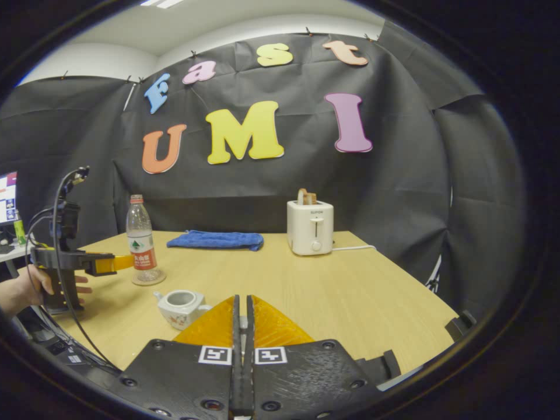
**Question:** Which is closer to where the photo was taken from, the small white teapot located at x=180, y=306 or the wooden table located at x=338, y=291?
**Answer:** The small white teapot.

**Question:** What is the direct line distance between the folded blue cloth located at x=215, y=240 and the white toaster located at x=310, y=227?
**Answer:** 0.335 m.

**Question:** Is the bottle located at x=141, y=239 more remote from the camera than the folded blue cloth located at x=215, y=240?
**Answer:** No.

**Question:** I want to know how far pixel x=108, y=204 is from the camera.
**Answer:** 0.836 m.

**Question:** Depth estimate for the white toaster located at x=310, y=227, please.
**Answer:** 0.514 m.

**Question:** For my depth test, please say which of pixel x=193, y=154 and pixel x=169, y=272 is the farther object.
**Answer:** Pixel x=193, y=154.

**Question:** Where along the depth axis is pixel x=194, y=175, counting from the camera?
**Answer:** 0.811 m.

